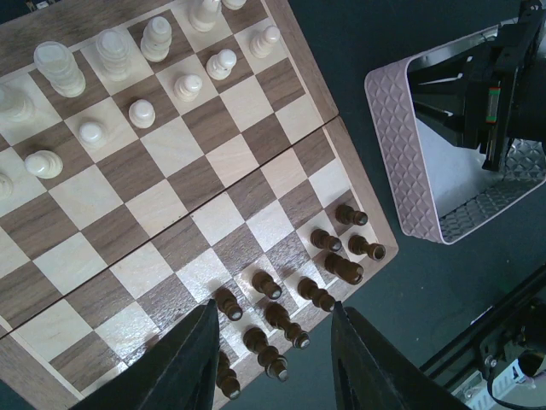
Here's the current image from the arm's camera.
1. how much left or right till im lined up with the board at pixel (167, 215)
2.9in to the left
